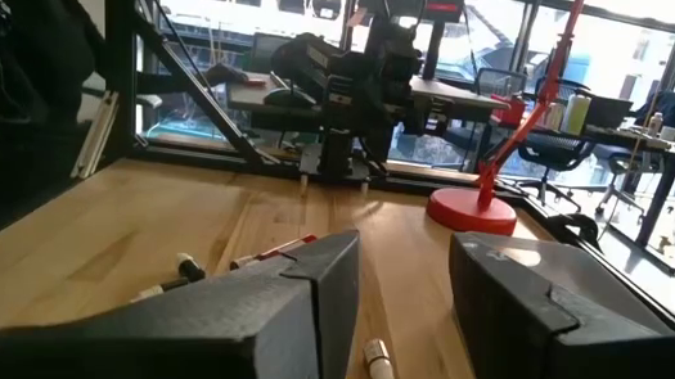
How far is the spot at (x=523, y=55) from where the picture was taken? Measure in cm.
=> around 350.3 cm
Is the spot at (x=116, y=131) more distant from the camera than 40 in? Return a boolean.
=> false
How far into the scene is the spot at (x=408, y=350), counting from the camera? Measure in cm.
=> around 37.4 cm
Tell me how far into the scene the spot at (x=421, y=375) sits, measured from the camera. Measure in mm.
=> around 346 mm
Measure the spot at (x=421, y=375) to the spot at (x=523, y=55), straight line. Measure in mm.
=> around 3776 mm
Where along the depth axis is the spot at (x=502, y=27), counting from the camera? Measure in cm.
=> around 347.1 cm
